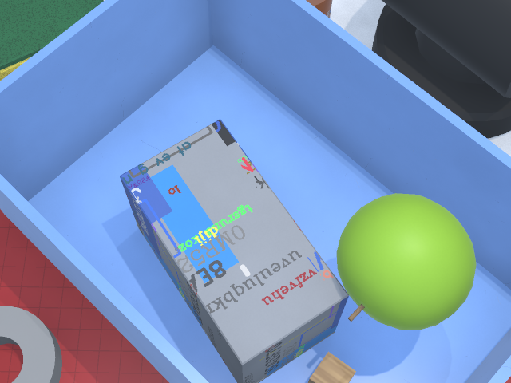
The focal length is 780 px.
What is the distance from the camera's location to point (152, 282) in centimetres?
50.4

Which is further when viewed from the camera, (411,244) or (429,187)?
(429,187)

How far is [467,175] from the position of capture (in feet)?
1.458

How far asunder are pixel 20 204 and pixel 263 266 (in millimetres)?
132

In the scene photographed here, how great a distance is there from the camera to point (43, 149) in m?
0.499

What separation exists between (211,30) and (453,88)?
17.6 centimetres

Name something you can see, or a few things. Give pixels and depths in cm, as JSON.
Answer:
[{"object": "box", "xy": [234, 253], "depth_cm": 42.5}]

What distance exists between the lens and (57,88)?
46.5cm

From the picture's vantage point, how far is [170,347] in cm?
36.9

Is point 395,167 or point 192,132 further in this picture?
point 192,132

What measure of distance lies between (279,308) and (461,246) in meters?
0.100

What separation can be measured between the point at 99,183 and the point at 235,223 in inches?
5.57

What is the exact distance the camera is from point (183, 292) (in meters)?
0.477

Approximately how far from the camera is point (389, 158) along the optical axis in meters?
0.500

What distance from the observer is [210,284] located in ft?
1.369

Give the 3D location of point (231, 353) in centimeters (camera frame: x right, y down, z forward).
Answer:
(-1.3, 8.7, 41.8)

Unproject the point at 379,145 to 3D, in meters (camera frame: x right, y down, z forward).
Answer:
(0.080, -0.029, 0.498)

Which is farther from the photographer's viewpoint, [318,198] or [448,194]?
[318,198]
